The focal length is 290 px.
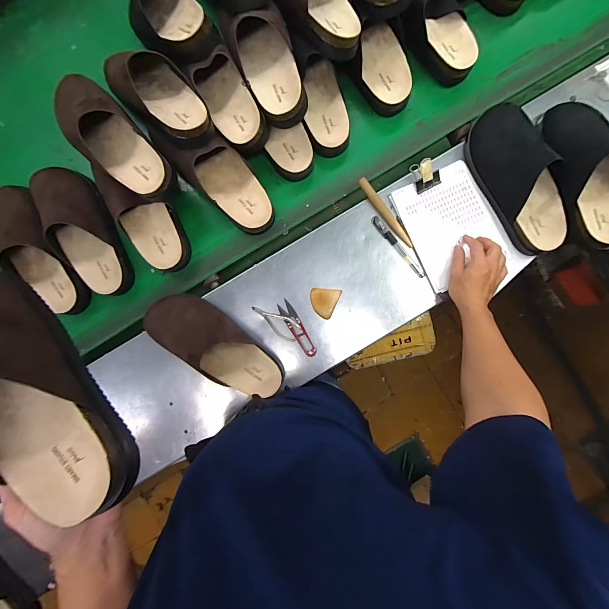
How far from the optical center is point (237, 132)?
1.712ft

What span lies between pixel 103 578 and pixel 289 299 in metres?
0.428

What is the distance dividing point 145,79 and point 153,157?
20.3 cm

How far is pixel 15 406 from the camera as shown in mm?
275

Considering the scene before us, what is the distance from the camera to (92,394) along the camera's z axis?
0.899ft

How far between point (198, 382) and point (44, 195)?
0.452m

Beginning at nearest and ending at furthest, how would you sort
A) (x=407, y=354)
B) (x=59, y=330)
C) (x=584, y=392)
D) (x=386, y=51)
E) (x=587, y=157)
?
(x=59, y=330)
(x=587, y=157)
(x=386, y=51)
(x=407, y=354)
(x=584, y=392)

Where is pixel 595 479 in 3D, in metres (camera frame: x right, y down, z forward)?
(1.279, 0.769, 1.280)

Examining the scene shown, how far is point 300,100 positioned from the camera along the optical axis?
0.495 metres

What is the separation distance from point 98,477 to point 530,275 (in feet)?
5.056

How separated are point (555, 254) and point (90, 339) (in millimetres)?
1449

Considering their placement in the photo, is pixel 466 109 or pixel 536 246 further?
pixel 466 109

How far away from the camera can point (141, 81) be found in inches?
21.45

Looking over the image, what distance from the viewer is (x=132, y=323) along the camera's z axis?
61.6 centimetres

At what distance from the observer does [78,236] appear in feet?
1.854

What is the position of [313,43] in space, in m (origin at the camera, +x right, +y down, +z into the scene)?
(0.015, -0.441, 0.492)

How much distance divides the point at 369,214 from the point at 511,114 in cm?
29.7

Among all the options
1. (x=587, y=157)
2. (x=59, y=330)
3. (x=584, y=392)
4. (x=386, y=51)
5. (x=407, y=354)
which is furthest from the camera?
(x=584, y=392)

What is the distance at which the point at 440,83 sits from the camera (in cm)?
57.5

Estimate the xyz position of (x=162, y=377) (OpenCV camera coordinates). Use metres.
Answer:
(-0.277, 0.142, 0.568)

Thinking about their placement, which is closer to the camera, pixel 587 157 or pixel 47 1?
pixel 587 157

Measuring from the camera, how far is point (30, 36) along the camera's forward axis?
58.1cm

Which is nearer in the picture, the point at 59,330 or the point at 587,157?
the point at 59,330
